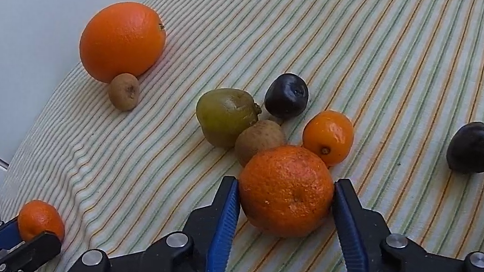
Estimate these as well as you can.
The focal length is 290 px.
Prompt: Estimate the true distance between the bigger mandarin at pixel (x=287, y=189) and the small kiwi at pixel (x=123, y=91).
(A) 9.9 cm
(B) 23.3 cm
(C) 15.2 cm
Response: C

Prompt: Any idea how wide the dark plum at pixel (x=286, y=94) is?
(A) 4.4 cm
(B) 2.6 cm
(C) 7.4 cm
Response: B

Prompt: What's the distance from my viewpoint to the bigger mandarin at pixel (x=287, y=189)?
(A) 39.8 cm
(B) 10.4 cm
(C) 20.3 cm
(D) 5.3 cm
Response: B

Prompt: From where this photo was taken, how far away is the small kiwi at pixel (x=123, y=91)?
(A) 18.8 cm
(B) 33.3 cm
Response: A

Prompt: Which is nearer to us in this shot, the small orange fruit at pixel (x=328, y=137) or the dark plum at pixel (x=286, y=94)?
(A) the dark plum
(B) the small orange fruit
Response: B

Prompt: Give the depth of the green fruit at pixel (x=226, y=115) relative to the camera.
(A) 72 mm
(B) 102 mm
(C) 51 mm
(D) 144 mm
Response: D

